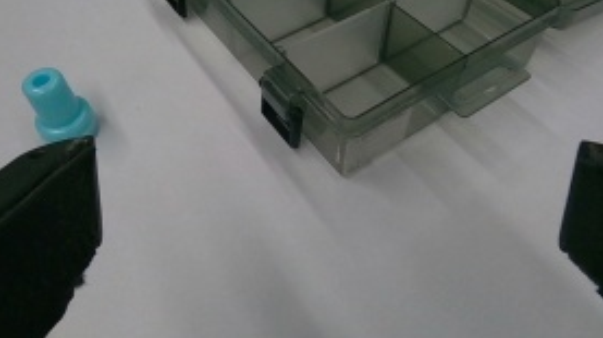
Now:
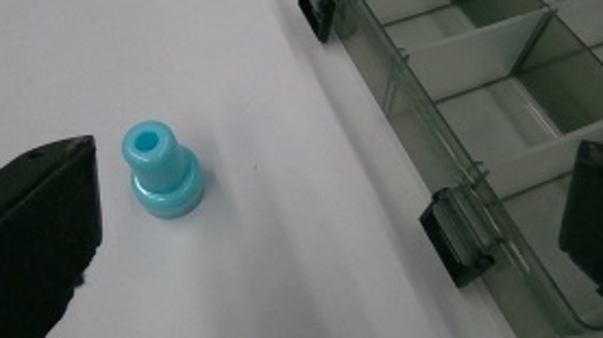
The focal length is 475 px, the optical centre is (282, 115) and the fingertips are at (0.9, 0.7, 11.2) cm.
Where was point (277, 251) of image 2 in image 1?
[160, 158]
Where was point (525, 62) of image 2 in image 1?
[332, 3]
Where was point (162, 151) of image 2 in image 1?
[53, 85]
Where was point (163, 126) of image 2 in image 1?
[54, 70]
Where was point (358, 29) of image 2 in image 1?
[208, 2]
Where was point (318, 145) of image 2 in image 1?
[186, 85]
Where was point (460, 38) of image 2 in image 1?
out of view
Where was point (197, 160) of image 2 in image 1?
[89, 105]
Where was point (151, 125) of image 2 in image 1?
[43, 70]
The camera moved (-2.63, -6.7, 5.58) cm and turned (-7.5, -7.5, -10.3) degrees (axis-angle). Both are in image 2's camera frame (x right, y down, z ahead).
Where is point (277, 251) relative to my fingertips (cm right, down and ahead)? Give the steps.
Same point in image 1: (160, 158)
Lens distortion: small
Corrected for the turn = (160, 158) rotated by (7.5, 7.5, 10.3) degrees = (224, 79)
Shift in y = 79 - 251 = -172 px
Pixels from centre = 79 - 115 = -36 px
Depth = (focal length * move down - pixels from centre * move ahead) / shift = (475 * (-6.7) - (-36) * 5.58) / (-172) = (-3182.5 - (-200.88)) / (-172) = -2981.62 / (-172) = 17.3 cm
Right of the camera = (x - centre x) * depth / focal length = (277 - 282) * 17.3 / 475 = -0.2 cm
Down from the camera = (y - centre y) * depth / focal length = (251 - 115) * 17.3 / 475 = 5.0 cm
From the fingertips = (right, down, depth) - fingertips = (-0.2, 5.0, 17.3) - (0.9, 0.7, 11.2) = (-1.1, 4.3, 6.1) cm
Between the fingers? no
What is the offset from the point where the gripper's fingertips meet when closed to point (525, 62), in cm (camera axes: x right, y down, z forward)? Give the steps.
Same point in image 1: (332, 3)
Lens distortion: small
Corrected for the turn = (332, 3) rotated by (7.5, 7.5, 10.3) degrees = (426, -51)
Shift in y = -51 - 62 = -113 px
Pixels from centre = -51 - 115 = -166 px
Depth = (focal length * move down - pixels from centre * move ahead) / shift = (475 * (-6.7) - (-166) * 5.58) / (-113) = (-3182.5 - (-926.28)) / (-113) = -2256.22 / (-113) = 20.0 cm
Right of the camera = (x - centre x) * depth / focal length = (525 - 282) * 20.0 / 475 = 10.2 cm
Down from the camera = (y - centre y) * depth / focal length = (62 - 115) * 20.0 / 475 = -2.2 cm
From the fingertips = (right, down, depth) - fingertips = (10.2, -2.2, 20.0) - (0.9, 0.7, 11.2) = (9.3, -2.9, 8.8) cm
Between the fingers? no
